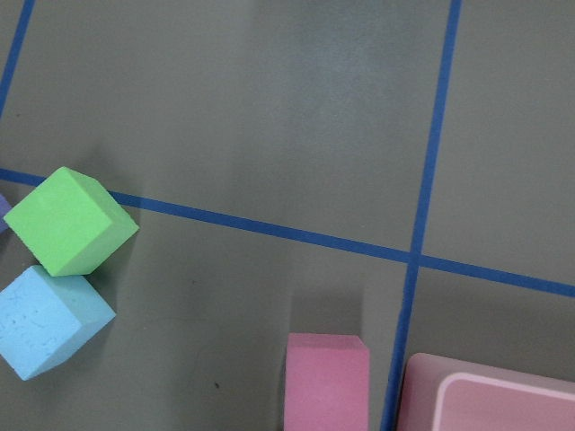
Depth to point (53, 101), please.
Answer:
Approx. 384 mm
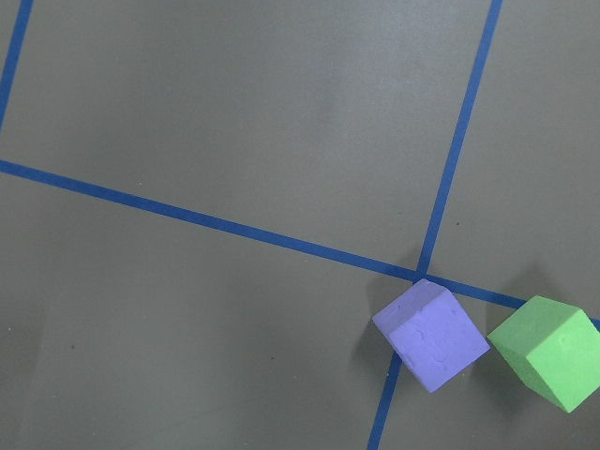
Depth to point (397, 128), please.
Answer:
Approx. 388 mm
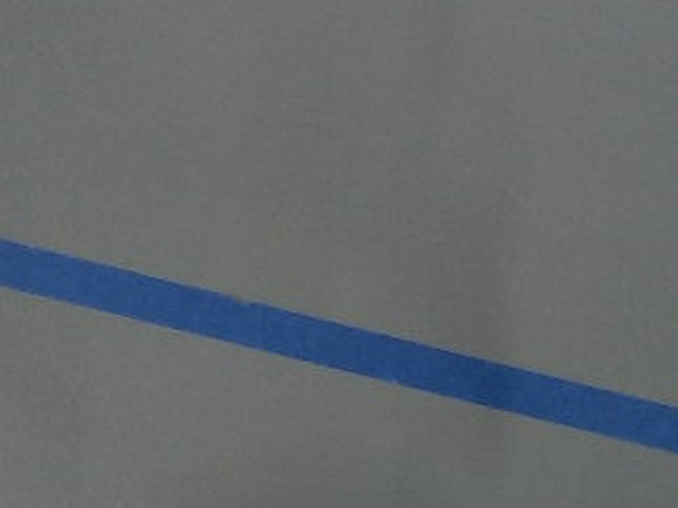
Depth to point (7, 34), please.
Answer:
Approx. 220 mm
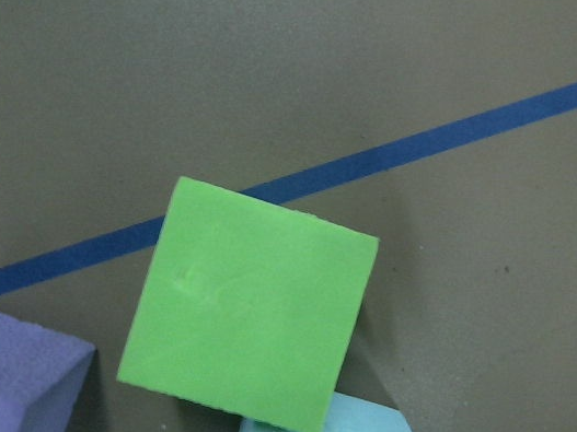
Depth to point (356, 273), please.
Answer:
Approx. 141 mm
